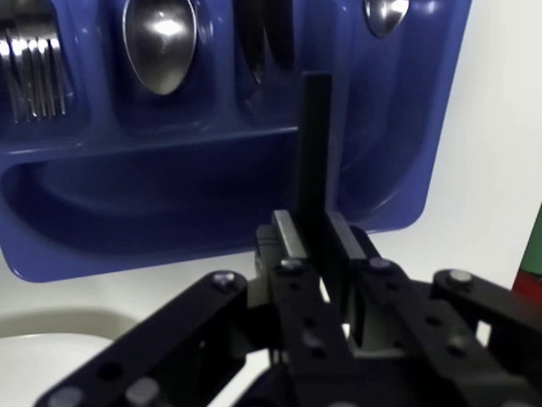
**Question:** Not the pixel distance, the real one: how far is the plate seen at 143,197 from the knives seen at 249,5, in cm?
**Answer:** Taking depth into account, the plate seen at 143,197 and the knives seen at 249,5 are 14.8 cm apart.

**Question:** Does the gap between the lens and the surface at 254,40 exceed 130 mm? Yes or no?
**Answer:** Yes.

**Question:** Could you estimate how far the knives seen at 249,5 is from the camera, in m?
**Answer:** From where the picture was taken, the knives seen at 249,5 is about 0.265 m away.

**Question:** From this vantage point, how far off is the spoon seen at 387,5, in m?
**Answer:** The spoon seen at 387,5 appears at a camera distance of 0.285 m.

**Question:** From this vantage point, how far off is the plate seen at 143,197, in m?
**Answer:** Along the camera's viewing axis, the plate seen at 143,197 is 0.327 m out.

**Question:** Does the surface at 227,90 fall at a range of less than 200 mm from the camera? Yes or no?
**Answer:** No.

